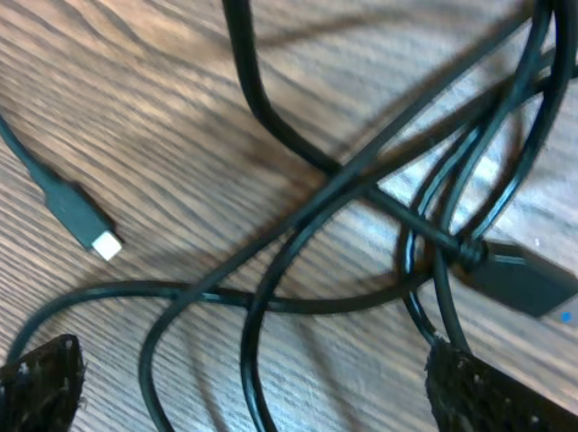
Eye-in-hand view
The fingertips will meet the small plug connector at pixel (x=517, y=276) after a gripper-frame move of eight centimetres right, one centimetre up and three centimetres forward.
